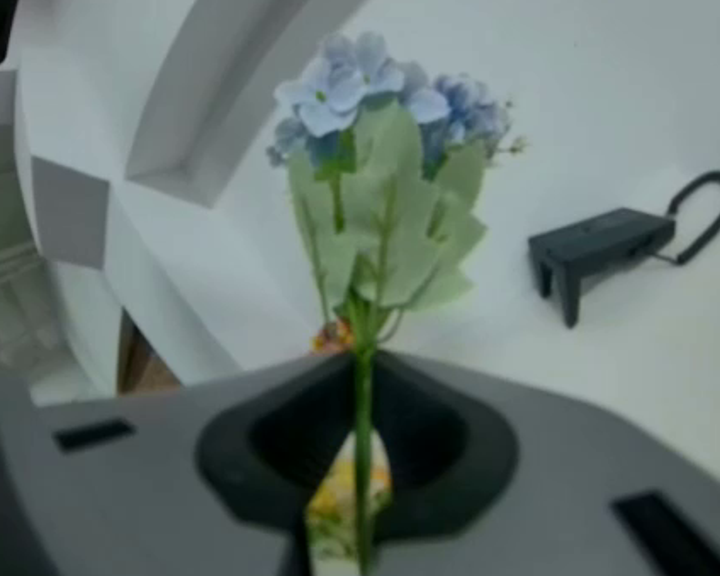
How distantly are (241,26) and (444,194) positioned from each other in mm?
540

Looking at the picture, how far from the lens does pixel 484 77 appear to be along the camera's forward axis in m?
0.271

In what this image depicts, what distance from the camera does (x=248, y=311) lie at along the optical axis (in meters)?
0.533

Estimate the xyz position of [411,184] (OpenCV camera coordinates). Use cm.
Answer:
(2.1, -4.0, 9.4)

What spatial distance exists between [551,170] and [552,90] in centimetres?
12.3

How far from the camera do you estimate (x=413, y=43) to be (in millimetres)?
274

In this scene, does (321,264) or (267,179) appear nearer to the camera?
(321,264)

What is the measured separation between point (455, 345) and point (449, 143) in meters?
0.443

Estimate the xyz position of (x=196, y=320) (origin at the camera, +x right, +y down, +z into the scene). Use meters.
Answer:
(-0.319, 0.075, 0.463)

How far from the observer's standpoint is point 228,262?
545mm

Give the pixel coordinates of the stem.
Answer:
(362,420)

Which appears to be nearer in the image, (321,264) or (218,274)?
(321,264)

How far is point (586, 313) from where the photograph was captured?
0.290 meters

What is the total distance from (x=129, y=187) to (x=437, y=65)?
2.182 feet

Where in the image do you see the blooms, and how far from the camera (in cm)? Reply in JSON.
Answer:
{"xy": [340, 92], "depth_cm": 9.0}

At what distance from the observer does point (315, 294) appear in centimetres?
57.6

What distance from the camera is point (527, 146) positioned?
11.95 inches

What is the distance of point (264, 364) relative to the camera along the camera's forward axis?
1.664 feet

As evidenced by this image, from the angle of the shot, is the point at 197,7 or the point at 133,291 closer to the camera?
the point at 197,7
